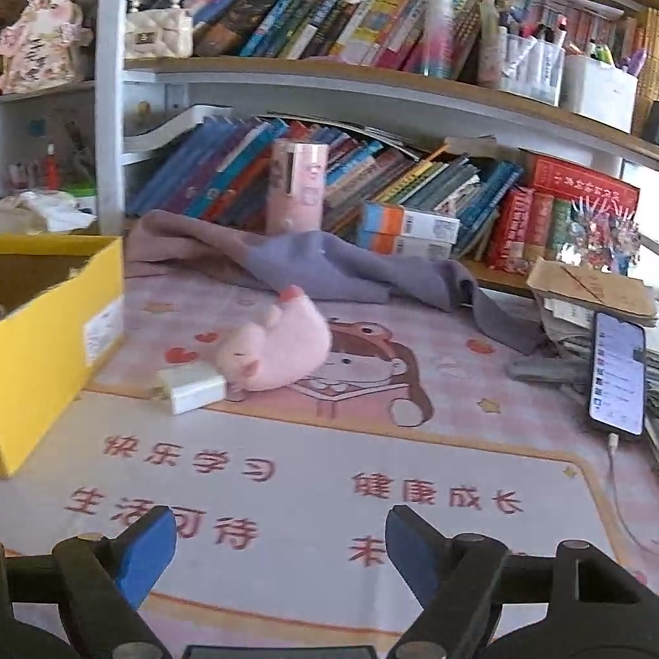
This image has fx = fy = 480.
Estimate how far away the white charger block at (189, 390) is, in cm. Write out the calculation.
True size ≈ 4.1 cm
Edges: (181, 365), (195, 409)
Size in the image = √((195 − 181)² + (409 − 365)²) = 46 px
Depth = focal length × true size / size in the image = 480 × 4.1 / 46 = 42.8 cm
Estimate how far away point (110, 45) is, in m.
0.553
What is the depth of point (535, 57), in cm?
45.7
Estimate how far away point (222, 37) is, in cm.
59.5
